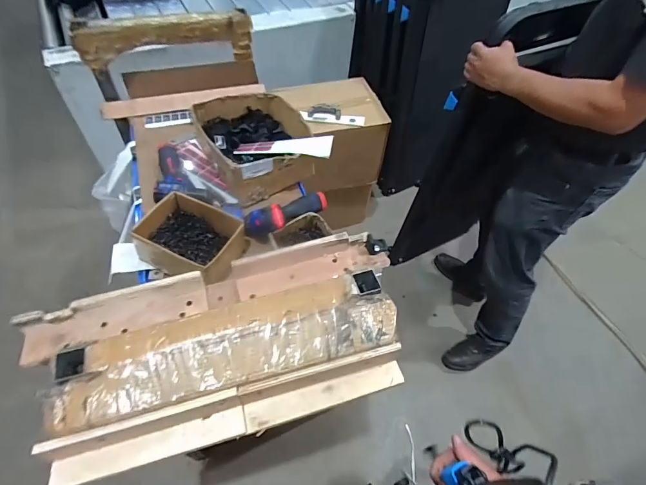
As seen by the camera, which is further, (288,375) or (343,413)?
(343,413)

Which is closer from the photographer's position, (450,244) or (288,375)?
(288,375)

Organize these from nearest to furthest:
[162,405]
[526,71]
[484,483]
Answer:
[484,483] → [162,405] → [526,71]

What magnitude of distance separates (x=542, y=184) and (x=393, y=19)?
857mm

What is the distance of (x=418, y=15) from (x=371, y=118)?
0.391m

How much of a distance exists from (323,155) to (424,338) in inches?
37.09

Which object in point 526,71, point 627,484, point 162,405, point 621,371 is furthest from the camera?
point 621,371

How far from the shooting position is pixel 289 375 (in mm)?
537

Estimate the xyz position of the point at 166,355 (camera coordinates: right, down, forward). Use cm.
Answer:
(-21.6, 15.6, 51.5)

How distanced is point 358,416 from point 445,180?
83.2cm

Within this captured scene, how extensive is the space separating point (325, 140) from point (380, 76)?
2.567 feet

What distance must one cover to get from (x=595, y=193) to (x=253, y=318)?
2.775 feet

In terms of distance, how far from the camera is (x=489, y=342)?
1313mm

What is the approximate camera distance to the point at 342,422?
1401mm

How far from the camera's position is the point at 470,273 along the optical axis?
153.5 cm

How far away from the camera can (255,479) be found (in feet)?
3.812

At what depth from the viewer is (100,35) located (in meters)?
1.045

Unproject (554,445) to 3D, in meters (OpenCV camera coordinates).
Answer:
(0.830, 0.728, 1.341)

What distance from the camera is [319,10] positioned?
1609 millimetres

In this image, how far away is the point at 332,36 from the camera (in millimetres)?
1623

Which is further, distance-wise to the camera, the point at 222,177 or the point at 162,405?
the point at 222,177

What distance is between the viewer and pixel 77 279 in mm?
1704

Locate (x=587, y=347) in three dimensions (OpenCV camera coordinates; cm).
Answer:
(99.4, 39.6, 140.2)
